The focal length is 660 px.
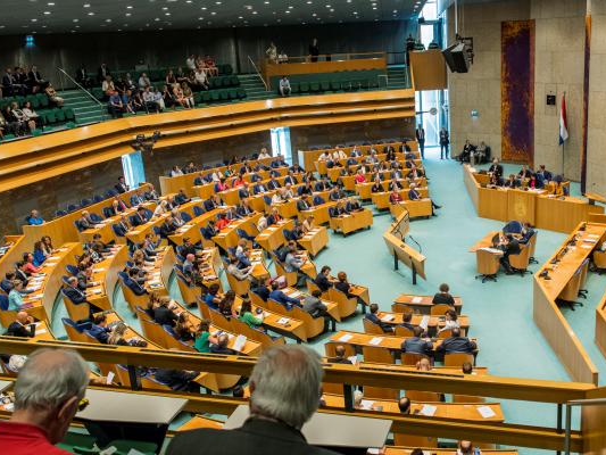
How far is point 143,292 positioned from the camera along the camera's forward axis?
42.6 feet

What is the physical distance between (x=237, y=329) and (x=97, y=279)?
3.89 meters

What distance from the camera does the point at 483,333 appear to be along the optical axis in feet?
37.0

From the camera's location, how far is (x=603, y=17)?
18.7 meters

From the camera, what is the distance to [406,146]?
26609 millimetres

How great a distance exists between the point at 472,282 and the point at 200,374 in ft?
22.9

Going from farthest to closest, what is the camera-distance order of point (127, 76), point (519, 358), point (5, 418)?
1. point (127, 76)
2. point (519, 358)
3. point (5, 418)

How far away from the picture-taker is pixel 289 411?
74.6 inches

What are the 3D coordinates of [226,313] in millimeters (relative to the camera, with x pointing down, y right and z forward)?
(1448, -1282, 11206)

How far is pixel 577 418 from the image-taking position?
8101mm

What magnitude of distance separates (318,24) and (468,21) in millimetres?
8551

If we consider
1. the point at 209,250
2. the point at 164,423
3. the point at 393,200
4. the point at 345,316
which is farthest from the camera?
the point at 393,200

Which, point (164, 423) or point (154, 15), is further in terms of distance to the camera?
point (154, 15)

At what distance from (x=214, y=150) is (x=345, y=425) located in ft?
79.3

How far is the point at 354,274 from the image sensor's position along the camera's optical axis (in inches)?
590

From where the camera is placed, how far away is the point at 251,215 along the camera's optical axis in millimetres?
18386

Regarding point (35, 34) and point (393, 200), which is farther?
point (35, 34)

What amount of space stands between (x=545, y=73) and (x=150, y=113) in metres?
14.3

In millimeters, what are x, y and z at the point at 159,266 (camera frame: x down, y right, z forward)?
(834, -3042, 14173)

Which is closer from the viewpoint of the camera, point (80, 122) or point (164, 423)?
point (164, 423)

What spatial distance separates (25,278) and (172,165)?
40.0 ft

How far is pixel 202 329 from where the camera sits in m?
9.98

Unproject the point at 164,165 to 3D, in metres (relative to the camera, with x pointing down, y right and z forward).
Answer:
(-2.31, -5.17, 24.86)
